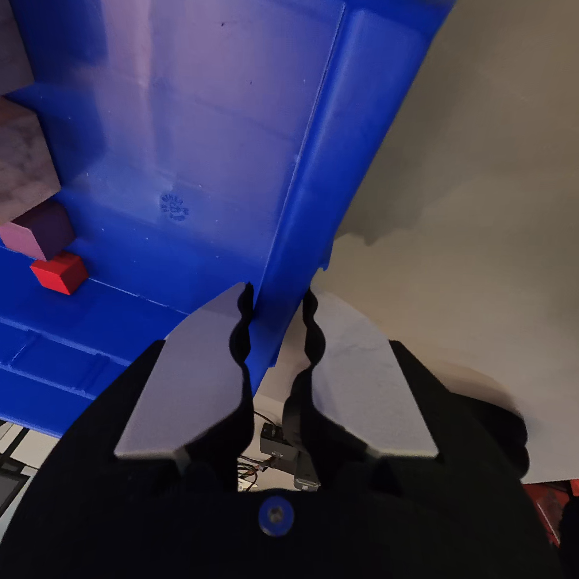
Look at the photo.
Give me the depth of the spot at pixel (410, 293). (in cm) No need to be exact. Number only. 16
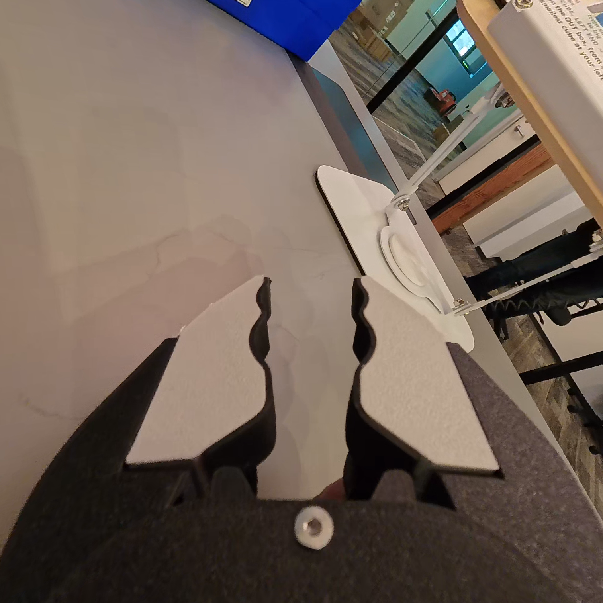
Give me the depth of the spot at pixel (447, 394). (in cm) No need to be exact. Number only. 7
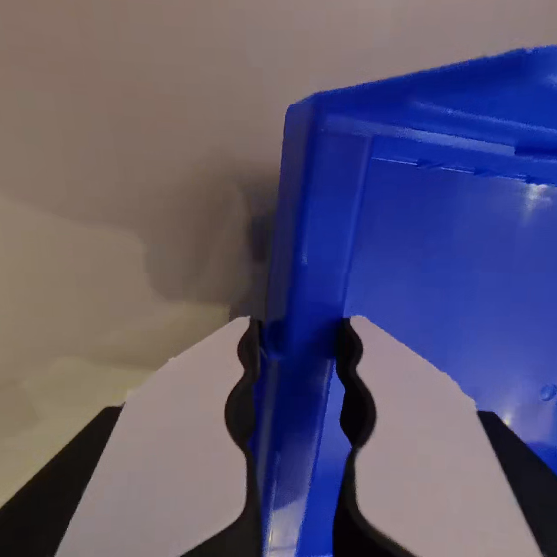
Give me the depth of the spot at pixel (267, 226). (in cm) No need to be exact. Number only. 17
